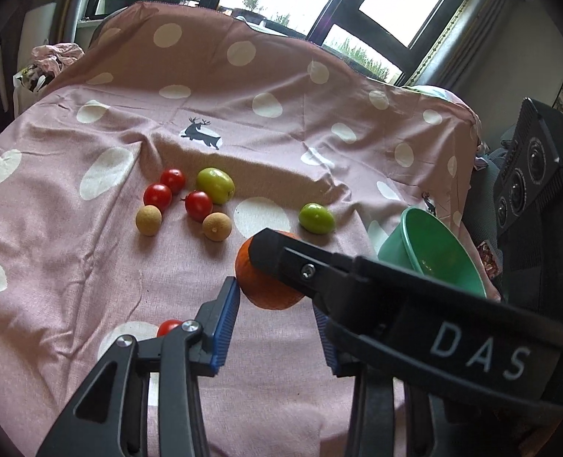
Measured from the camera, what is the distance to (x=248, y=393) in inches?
5.16

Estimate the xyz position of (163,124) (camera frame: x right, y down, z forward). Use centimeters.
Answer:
(-17.7, -15.6, 28.4)

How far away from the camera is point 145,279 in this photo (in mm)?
155

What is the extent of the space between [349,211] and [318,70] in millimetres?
419

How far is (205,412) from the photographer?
10.6 centimetres

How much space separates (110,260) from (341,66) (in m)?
0.661

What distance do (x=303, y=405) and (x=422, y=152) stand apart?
659mm

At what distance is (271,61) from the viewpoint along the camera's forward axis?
0.425 metres

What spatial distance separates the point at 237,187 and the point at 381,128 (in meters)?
0.483

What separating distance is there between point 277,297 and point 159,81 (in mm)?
497

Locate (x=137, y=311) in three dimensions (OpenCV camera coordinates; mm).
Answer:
(-107, 62, 136)

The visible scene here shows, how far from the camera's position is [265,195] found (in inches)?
10.91

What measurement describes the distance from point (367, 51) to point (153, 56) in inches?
48.15

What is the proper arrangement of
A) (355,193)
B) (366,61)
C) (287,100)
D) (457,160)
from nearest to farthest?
(355,193) → (287,100) → (457,160) → (366,61)

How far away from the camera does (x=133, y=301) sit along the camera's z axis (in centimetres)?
13.9

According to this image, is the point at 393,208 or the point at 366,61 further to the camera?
the point at 366,61

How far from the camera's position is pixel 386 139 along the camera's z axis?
538 mm

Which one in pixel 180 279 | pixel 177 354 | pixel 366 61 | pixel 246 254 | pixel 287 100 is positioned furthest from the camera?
pixel 366 61

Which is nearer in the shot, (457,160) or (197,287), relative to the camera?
(197,287)

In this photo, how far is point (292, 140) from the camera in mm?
404

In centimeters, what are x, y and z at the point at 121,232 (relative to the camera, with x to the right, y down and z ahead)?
(-14.0, 0.4, 16.3)

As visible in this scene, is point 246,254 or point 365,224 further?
point 365,224

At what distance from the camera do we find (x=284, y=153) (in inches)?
14.33
